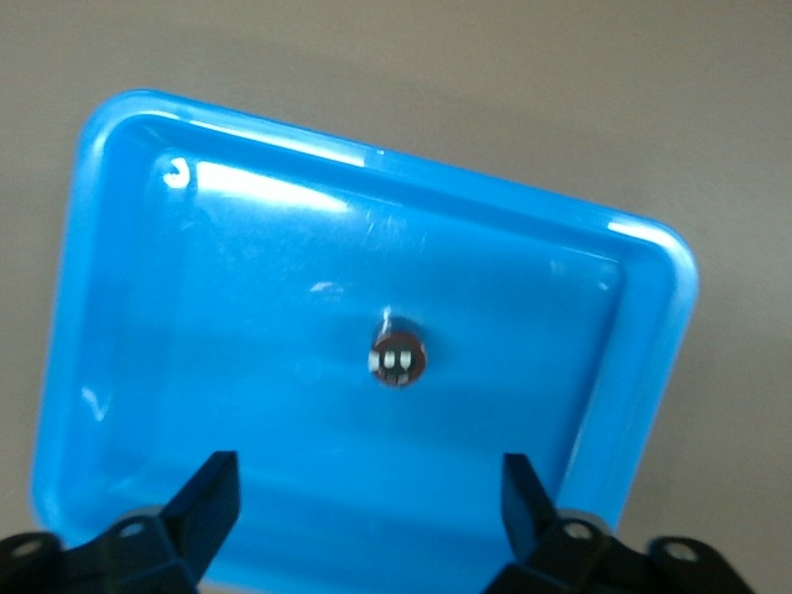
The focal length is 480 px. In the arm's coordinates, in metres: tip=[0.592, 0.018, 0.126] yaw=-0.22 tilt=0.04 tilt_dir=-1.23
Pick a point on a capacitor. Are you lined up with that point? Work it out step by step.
Capacitor: pixel (399, 359)
Spot straight below the gripper: (379, 381)
Gap right in the picture ≈ 0.012 m
Gap up in the picture ≈ 0.023 m
Picture right, in the arm's axes = (cos(yaw), sin(yaw)) = (cos(-0.22), sin(-0.22)) = (0.976, -0.218)
Picture up, in the arm's axes = (-sin(yaw), cos(yaw)) = (0.218, 0.976)
Move = gap right × picture right + gap up × picture up = 0.012 × (0.976, -0.218) + 0.023 × (0.218, 0.976) = (0.017, 0.020) m
Goal = tip + move = (0.592, 0.018) + (0.017, 0.020) = (0.609, 0.038) m
Distance to move = √(0.017² + 0.020²) = 0.026 m
Lined up (within 0.02 m)? 0.026 ≥ 0.02, so no
